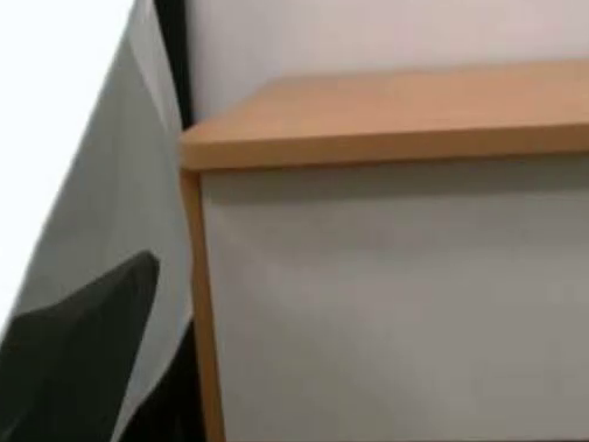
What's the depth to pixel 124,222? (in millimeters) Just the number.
386
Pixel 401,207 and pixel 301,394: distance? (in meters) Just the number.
0.113
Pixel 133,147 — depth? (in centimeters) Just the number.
40.9
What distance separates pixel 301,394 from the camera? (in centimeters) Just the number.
36.2
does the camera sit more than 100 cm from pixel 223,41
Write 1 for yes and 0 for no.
0
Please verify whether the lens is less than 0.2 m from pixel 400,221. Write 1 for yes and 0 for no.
0
